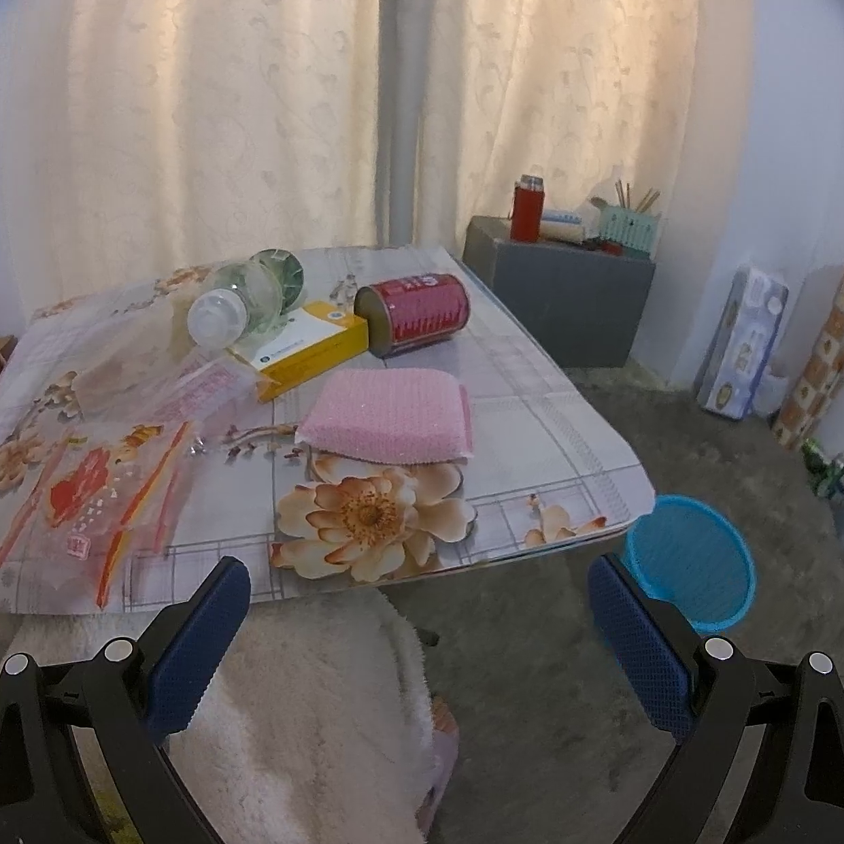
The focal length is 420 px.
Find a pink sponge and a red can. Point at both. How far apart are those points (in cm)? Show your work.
Pink sponge: at (388, 415), depth ≈ 28.2 cm
Red can: at (415, 313), depth ≈ 33.3 cm
Gap across the image ≈ 9.1 cm
Depth gap = 33.3 − 28.2 = 5.1 cm
Straight-line distance = √(gap across the image² + depth gap²) = √(9.1² + 5.1²) = 10.4 cm
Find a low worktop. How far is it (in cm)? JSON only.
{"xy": [553, 436], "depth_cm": 29.8}
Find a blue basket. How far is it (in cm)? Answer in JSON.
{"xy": [691, 565], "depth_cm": 58.8}
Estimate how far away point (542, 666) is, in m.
0.581
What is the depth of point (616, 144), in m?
1.006
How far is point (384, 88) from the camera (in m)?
0.755
